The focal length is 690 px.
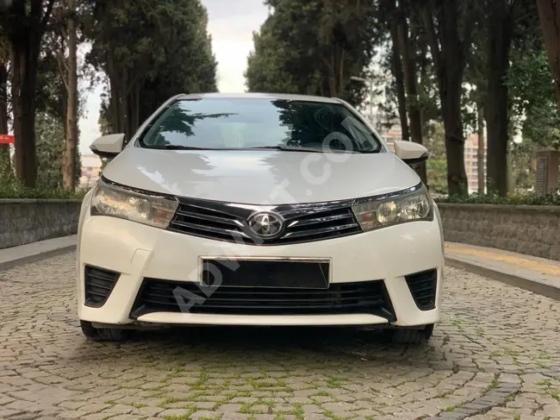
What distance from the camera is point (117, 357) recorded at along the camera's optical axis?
4012 millimetres

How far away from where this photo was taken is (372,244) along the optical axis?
3.62 metres

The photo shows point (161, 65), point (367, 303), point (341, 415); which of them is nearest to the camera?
point (341, 415)

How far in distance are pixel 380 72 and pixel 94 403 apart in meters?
30.2

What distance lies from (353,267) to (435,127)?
39.7 metres

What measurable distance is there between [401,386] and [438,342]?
1181 mm

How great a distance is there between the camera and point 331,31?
80.2 feet

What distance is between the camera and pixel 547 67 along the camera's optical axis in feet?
53.2

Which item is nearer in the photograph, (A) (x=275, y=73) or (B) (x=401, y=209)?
(B) (x=401, y=209)

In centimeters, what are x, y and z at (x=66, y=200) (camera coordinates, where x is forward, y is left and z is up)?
(1505, 468, 21)

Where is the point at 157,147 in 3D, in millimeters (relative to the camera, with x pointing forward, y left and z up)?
(4543, 813, 417)

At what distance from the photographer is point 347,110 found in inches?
214

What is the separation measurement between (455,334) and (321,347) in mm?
1227

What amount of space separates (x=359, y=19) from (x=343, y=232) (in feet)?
62.6

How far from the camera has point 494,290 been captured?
788 centimetres

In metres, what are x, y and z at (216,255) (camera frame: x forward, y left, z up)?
(3.49, 0.32, -0.23)

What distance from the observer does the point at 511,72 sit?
16859 mm

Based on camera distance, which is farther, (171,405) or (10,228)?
(10,228)

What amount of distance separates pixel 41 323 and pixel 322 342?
2229 mm

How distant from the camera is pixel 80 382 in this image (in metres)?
3.55

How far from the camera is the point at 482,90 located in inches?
1005

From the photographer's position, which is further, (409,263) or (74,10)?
(74,10)

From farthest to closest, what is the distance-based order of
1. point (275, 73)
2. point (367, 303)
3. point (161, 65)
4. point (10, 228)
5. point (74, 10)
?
point (275, 73) → point (161, 65) → point (74, 10) → point (10, 228) → point (367, 303)
